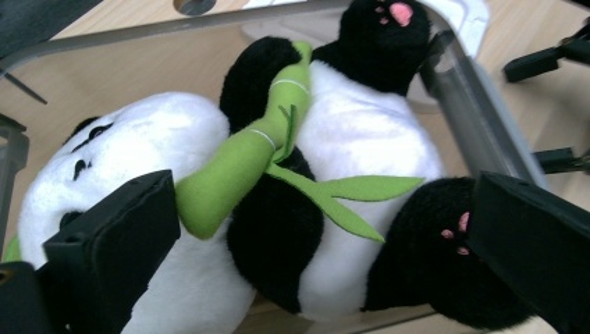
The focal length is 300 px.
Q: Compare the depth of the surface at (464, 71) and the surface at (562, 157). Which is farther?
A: Depth comparison of the surface at (464, 71) and the surface at (562, 157): the farther is the surface at (562, 157).
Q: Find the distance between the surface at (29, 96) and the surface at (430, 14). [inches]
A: Between the surface at (29, 96) and the surface at (430, 14), the distance is 8 inches.
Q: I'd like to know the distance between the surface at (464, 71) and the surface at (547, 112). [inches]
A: A straight line from the surface at (464, 71) to the surface at (547, 112) would be 8 inches long.
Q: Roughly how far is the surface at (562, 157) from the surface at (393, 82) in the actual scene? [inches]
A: Measured point to point, the surface at (562, 157) and the surface at (393, 82) are 7 inches apart.
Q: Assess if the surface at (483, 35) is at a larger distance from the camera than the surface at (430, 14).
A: yes
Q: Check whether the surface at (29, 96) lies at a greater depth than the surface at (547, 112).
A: no
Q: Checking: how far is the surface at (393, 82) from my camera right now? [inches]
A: The surface at (393, 82) appears at a camera distance of 6 inches.
